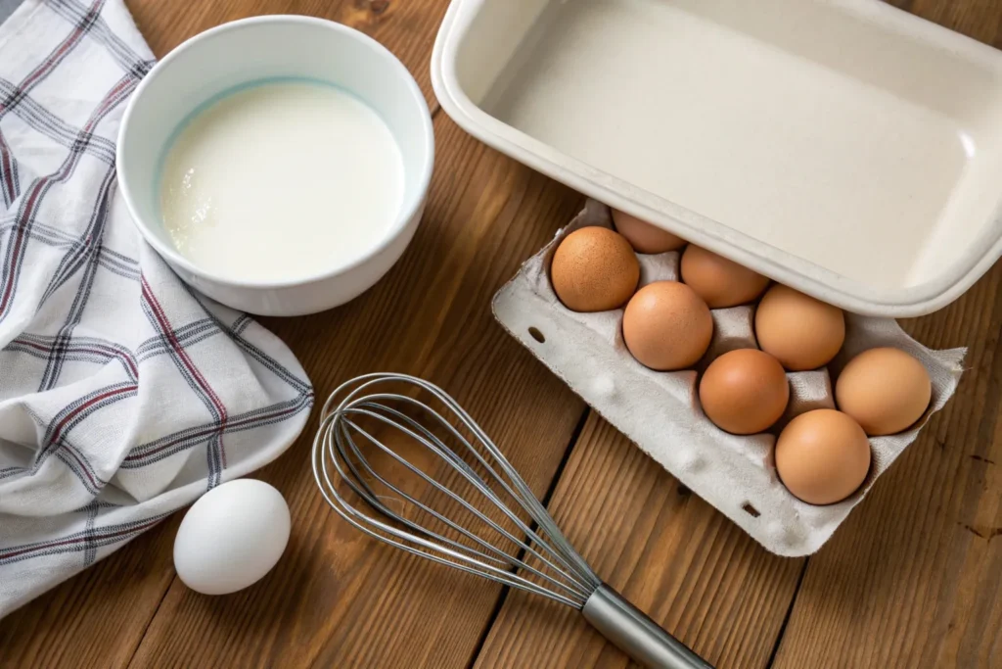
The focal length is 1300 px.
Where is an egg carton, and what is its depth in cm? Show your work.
Position in the image: (677, 398)
Opposite edges: (493, 305), (878, 473)
Apparent span = √((878 − 493)² + (473 − 305)²) = 420 px
True span ≈ 20.3 cm
Depth = focal length × true span ÷ apparent span = 1300 × 20.3 ÷ 420 = 62.8 cm
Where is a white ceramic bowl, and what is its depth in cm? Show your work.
Position in the image: (252, 65)
Opposite edges: (126, 110), (430, 178)
Apparent span = √((430 − 126)² + (178 − 110)²) = 312 px
True span ≈ 15.1 cm
Depth = focal length × true span ÷ apparent span = 1300 × 15.1 ÷ 312 = 62.9 cm
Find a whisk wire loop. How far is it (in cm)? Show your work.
Position in the image: (485, 483)
Opposite edges: (325, 406), (591, 593)
Apparent span = √((591 − 325)² + (593 − 406)²) = 325 px
True span ≈ 15.6 cm
Depth = focal length × true span ÷ apparent span = 1300 × 15.6 ÷ 325 = 62.4 cm
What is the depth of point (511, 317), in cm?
64.2
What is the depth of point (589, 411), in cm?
65.0
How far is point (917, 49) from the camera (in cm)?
67.1
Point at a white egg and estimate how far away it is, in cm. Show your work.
Position in the image: (232, 537)
Opposite edges: (184, 583), (278, 492)
Apparent span = √((278 − 184)² + (583 − 492)²) = 131 px
True span ≈ 5.9 cm
Depth = focal length × true span ÷ apparent span = 1300 × 5.9 ÷ 131 = 58.5 cm
